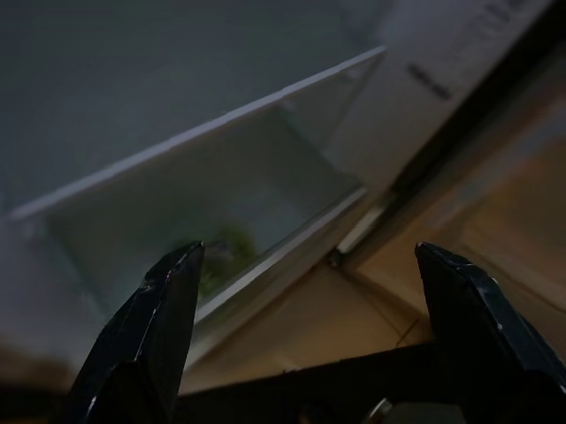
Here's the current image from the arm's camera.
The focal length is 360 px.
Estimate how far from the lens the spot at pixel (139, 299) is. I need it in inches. 3.1 in
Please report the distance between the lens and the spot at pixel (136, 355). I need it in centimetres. 6.5 cm
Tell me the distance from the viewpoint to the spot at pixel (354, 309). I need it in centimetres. 82.3 cm
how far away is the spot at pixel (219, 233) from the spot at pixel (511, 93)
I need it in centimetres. 47.1 cm
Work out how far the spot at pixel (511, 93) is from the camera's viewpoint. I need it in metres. 0.393 m
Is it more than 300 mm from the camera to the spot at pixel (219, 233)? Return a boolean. true
